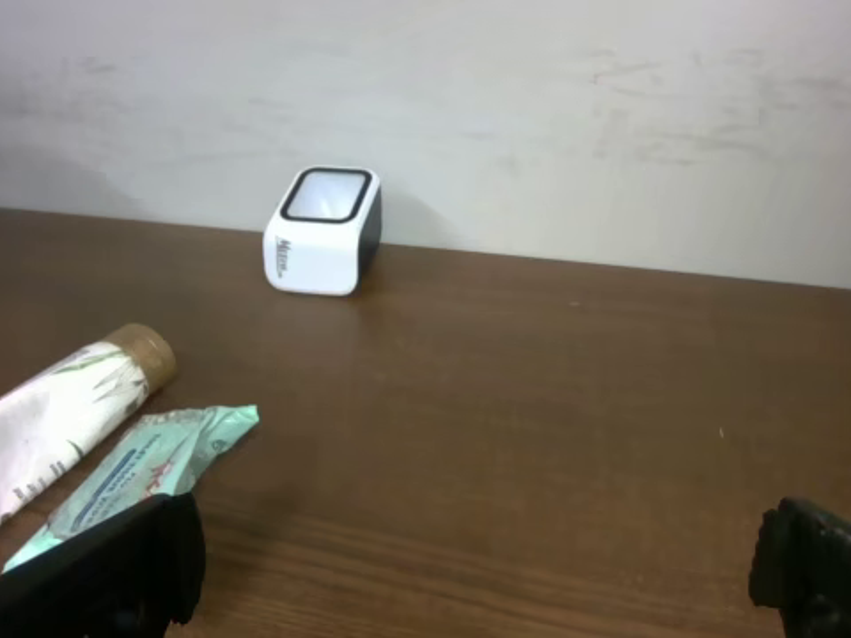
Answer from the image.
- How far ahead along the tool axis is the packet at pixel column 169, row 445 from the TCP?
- 17.3 centimeters or so.
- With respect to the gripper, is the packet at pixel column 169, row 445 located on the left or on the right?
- I'm going with left.
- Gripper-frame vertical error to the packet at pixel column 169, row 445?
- It's 11.5 centimeters down.
